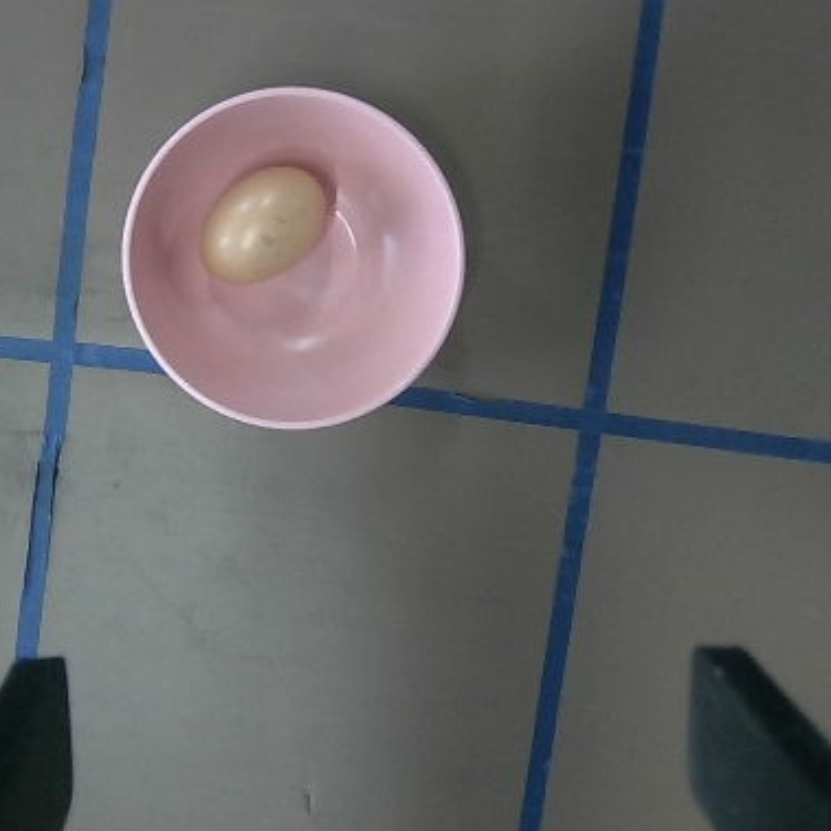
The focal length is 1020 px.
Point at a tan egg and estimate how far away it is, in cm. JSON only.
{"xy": [264, 225], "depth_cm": 42.2}
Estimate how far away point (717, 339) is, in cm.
45.2
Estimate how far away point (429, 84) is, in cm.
44.8
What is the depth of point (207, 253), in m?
0.432
